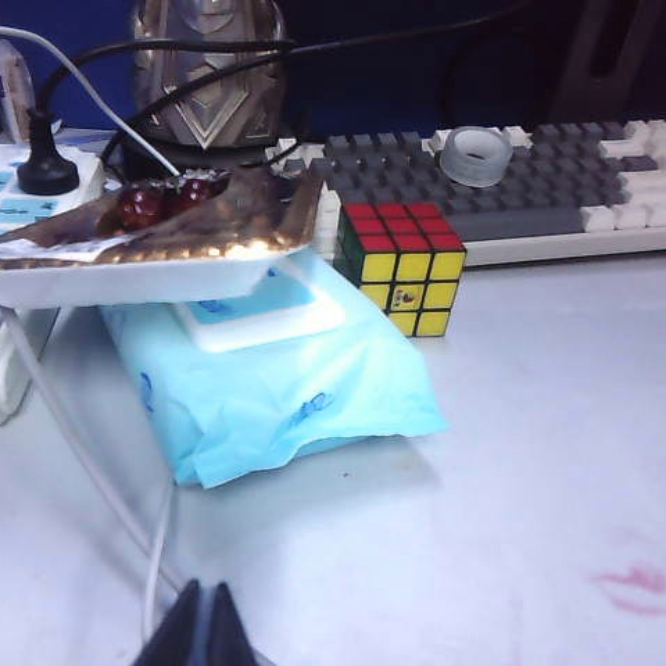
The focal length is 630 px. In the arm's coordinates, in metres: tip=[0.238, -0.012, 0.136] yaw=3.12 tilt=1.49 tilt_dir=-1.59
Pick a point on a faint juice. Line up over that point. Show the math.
Faint juice: pixel (644, 584)
Spot straight below the gripper: below the picture
Gap right in the picture ≈ 0.150 m
Gap up in the picture ≈ 0.087 m
Picture right, in the arm's axes = (cos(yaw), sin(yaw)) = (cos(3.12), sin(3.12)) = (-1.000, 0.022)
Picture up, in the arm's axes = (-sin(yaw), cos(yaw)) = (-0.022, -1.000)
Move = gap right × picture right + gap up × picture up = 0.150 × (-1.000, 0.022) + 0.087 × (-0.022, -1.000) = (-0.152, -0.084) m
Target = tip + move = (0.238, -0.012) + (-0.152, -0.084) = (0.086, -0.096) m
Distance to move = √((-0.152)² + (-0.084)²) = 0.174 m
Lined up already (within 0.02 m)? 0.174 ≥ 0.02, so no
